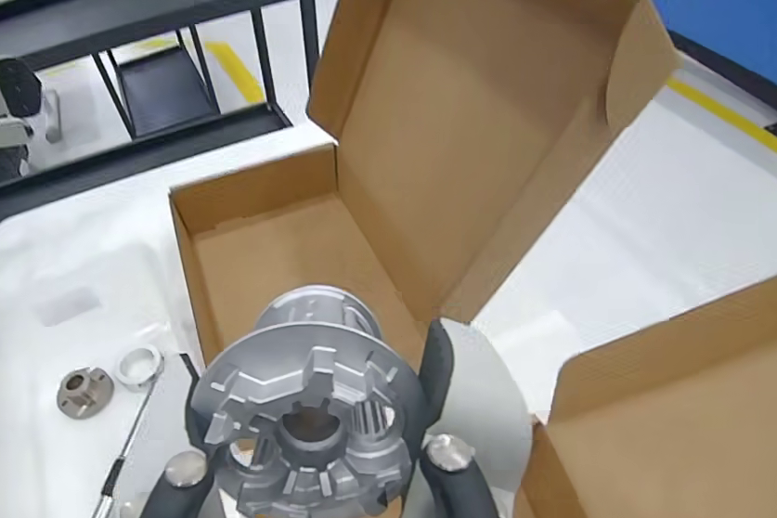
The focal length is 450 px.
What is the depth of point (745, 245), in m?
1.079
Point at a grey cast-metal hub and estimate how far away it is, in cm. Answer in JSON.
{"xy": [328, 375], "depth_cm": 9.9}
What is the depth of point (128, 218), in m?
0.573
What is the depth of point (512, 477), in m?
0.092
